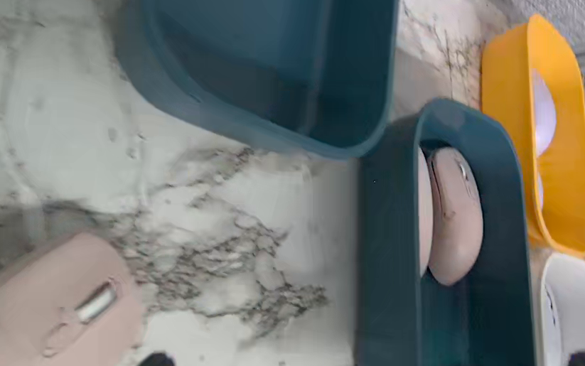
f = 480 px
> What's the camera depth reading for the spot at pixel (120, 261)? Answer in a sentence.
Seen from the camera, the spot at pixel (120, 261) lies at a depth of 0.234 metres.
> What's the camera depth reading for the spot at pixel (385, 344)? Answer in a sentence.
Seen from the camera, the spot at pixel (385, 344) lies at a depth of 0.312 metres.
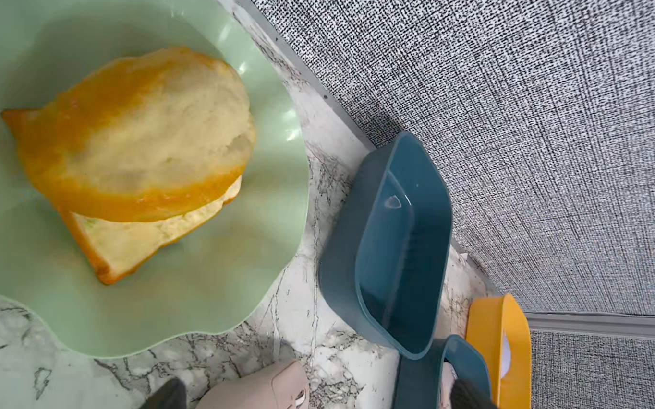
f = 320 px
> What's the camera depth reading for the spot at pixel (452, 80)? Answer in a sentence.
Seen from the camera, the spot at pixel (452, 80) lies at a depth of 0.404 metres.
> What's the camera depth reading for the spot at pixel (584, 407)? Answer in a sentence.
Seen from the camera, the spot at pixel (584, 407) lies at a depth of 0.733 metres.
